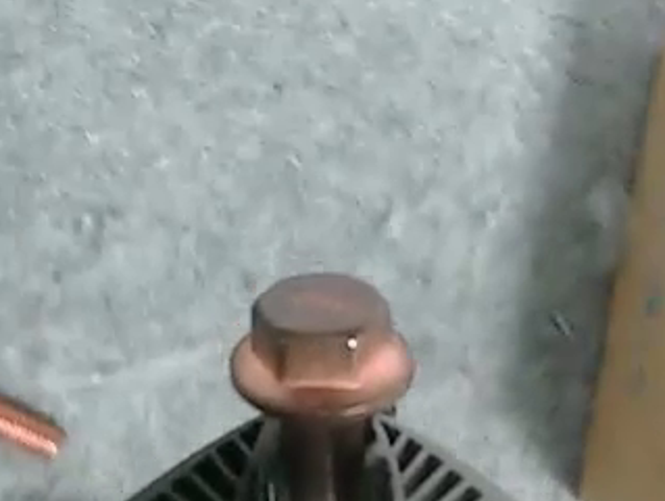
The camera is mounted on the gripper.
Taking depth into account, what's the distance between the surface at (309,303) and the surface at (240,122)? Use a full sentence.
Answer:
The segment joining the surface at (309,303) and the surface at (240,122) has a length of 157 millimetres.
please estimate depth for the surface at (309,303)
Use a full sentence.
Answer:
Seen from the camera, the surface at (309,303) lies at a depth of 116 millimetres.
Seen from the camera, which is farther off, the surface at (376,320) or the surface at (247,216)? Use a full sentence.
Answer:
As for the surface at (376,320) and the surface at (247,216), the farther away is the surface at (247,216).
